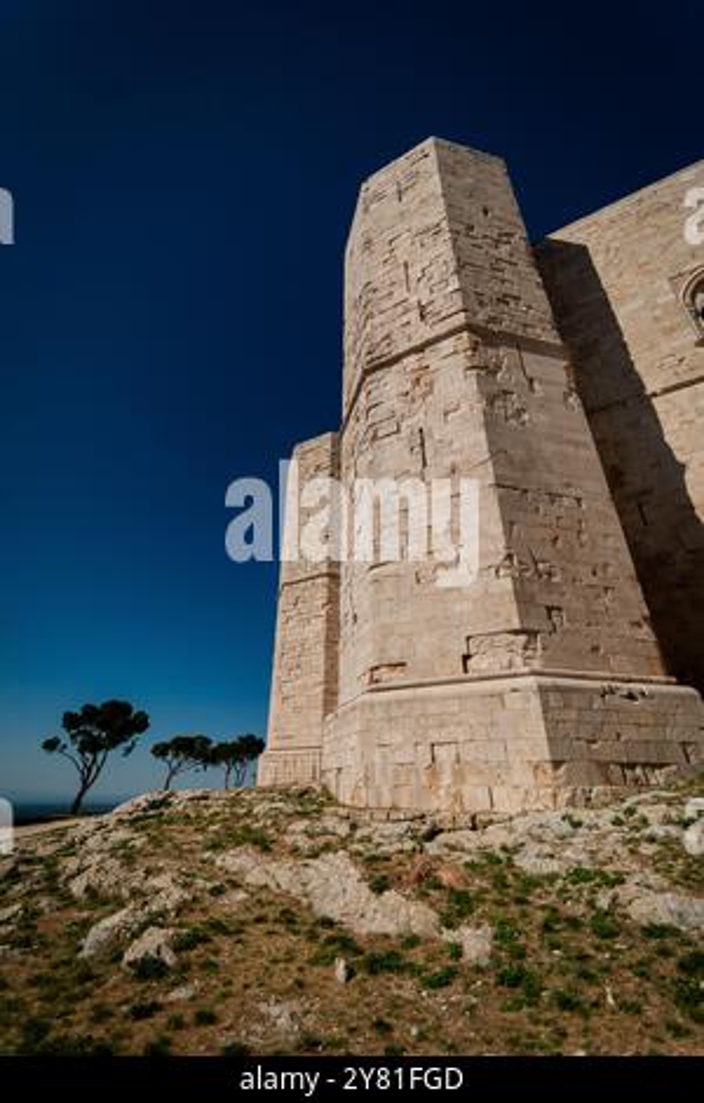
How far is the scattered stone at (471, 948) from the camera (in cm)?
387.7
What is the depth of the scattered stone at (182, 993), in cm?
357.7
